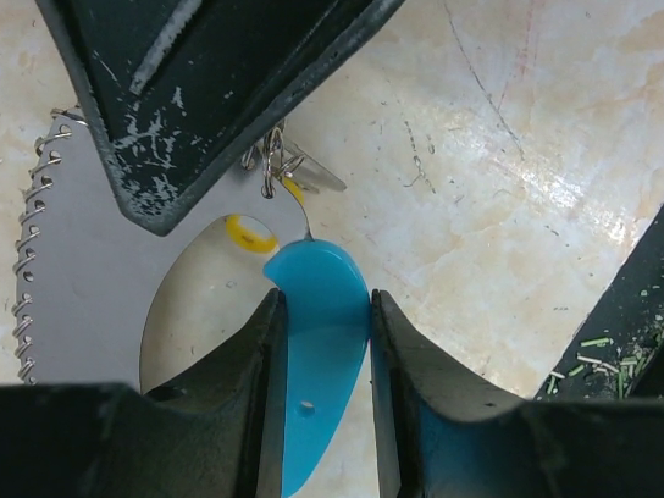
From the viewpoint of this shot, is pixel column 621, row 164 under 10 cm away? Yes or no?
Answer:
No
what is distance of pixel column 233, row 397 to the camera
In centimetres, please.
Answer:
That's 7.2 cm.
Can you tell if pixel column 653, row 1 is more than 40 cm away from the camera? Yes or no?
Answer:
No
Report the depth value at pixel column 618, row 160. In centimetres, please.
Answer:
It's roughly 19.6 cm from the lens.
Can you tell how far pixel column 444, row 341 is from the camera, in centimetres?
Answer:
20.0 cm or so.
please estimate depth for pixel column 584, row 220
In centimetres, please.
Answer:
I'd estimate 19.7 cm.
